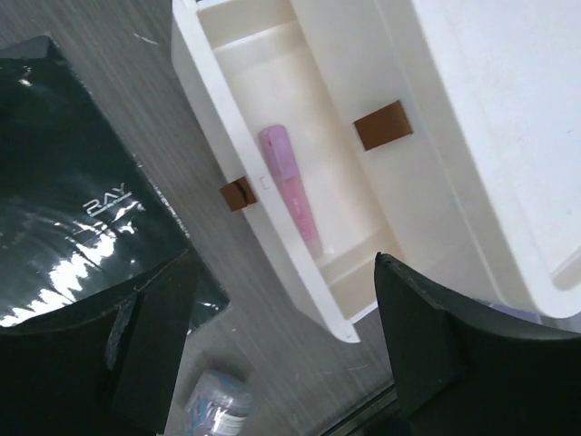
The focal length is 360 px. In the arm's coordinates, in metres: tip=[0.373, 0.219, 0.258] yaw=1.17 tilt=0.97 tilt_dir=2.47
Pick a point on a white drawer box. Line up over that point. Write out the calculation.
White drawer box: at (432, 199)
Spot straight below the gripper: (204, 244)
Offset right in the image ≈ 0.100 m
Offset up in the image ≈ 0.033 m
Image right, in the arm's axes = (cos(yaw), sin(yaw)) = (cos(1.17), sin(1.17)) = (0.390, 0.921)
Image up, in the arm's axes = (-sin(yaw), cos(yaw)) = (-0.921, 0.390)
Move = offset right × image right + offset up × image up = 0.100 × (0.390, 0.921) + 0.033 × (-0.921, 0.390) = (0.009, 0.105) m
New position = tip + move = (0.373, 0.219) + (0.009, 0.105) = (0.382, 0.324) m
Length of the move = √(0.009² + 0.105²) = 0.105 m
Lined up before the move (within 0.02 m)? 0.105 ≥ 0.02, so no
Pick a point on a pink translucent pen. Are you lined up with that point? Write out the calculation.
Pink translucent pen: at (281, 163)
Spot straight below the gripper: (204, 244)
Offset right in the image ≈ 0.046 m
Offset up in the image ≈ 0.069 m
Image right, in the arm's axes = (cos(yaw), sin(yaw)) = (cos(1.17), sin(1.17)) = (0.390, 0.921)
Image up, in the arm's axes = (-sin(yaw), cos(yaw)) = (-0.921, 0.390)
Move = offset right × image right + offset up × image up = 0.046 × (0.390, 0.921) + 0.069 × (-0.921, 0.390) = (-0.046, 0.069) m
New position = tip + move = (0.373, 0.219) + (-0.046, 0.069) = (0.327, 0.288) m
Length of the move = √((-0.046)² + 0.069²) = 0.083 m
Lined up (within 0.02 m)? 0.083 ≥ 0.02, so no
